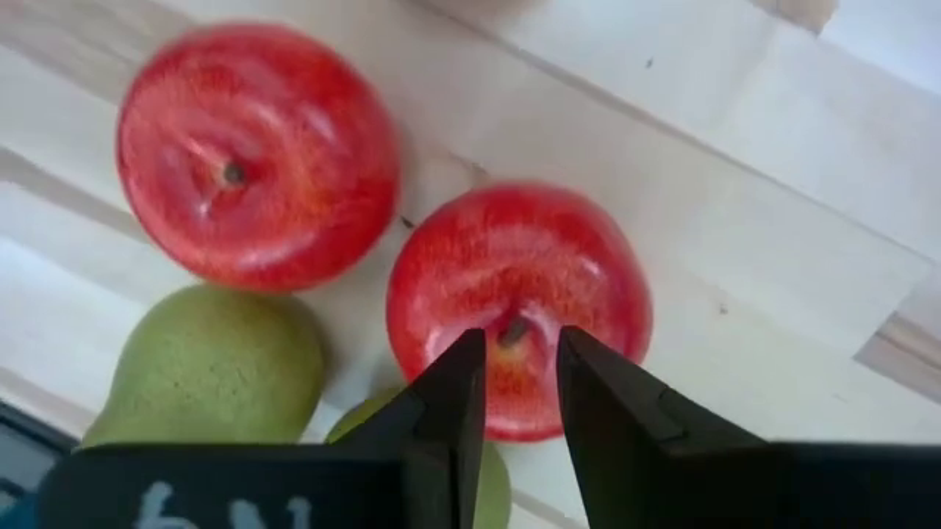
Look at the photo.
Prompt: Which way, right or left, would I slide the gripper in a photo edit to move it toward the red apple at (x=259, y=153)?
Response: left

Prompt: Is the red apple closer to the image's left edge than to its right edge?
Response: yes

